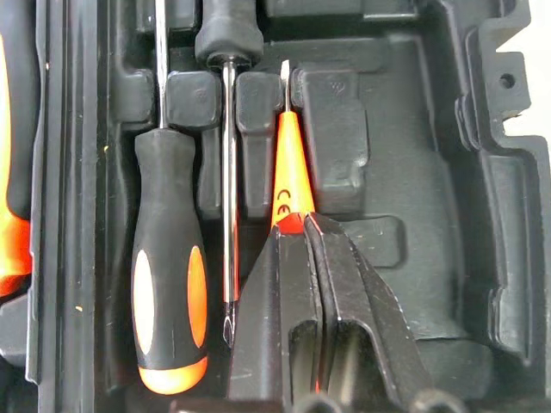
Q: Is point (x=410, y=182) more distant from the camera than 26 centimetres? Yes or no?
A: No.
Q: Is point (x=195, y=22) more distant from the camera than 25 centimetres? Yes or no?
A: No.
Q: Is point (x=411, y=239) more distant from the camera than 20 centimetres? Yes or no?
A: No.
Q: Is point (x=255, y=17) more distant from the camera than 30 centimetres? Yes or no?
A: No.
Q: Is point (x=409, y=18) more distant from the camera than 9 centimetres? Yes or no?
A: Yes.
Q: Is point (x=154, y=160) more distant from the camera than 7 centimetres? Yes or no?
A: Yes.
